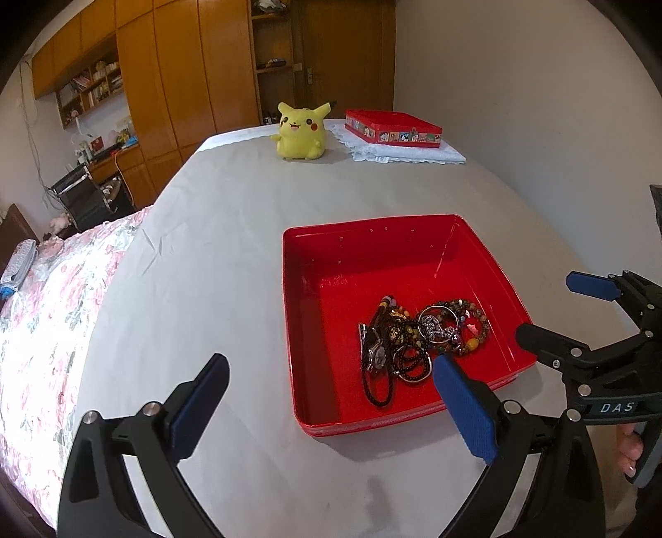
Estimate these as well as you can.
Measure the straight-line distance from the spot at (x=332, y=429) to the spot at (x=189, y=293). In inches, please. 10.7 inches.
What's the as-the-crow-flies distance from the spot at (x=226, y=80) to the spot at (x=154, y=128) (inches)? 28.4 inches.
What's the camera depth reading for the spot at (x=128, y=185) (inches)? 66.5 inches.
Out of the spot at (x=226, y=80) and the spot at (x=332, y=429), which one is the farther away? The spot at (x=226, y=80).
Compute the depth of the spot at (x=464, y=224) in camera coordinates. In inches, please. 12.2 inches.
